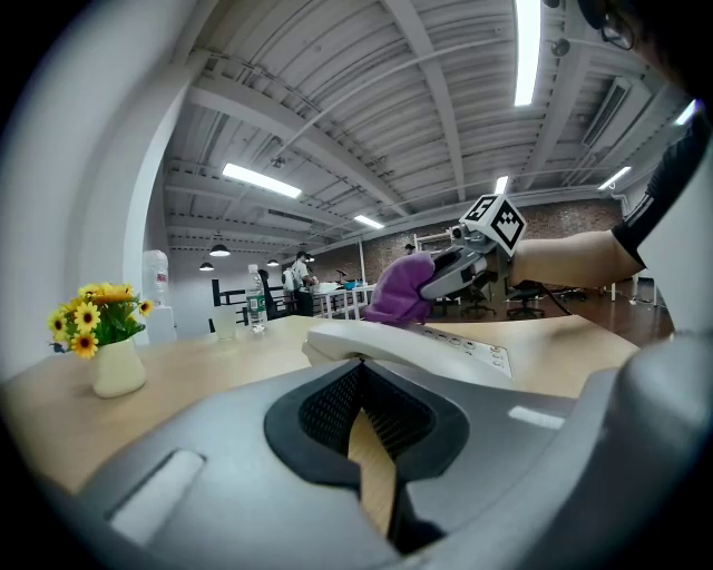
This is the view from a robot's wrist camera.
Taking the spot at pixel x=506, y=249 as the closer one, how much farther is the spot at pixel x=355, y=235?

Around 209.6 in.

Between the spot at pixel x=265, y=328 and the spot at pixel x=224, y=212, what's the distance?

Around 186.2 in.

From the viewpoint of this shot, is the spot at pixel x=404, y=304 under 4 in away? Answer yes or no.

No.

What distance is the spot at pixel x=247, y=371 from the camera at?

Around 9.8 in.

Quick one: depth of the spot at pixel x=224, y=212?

Around 137.6 in.

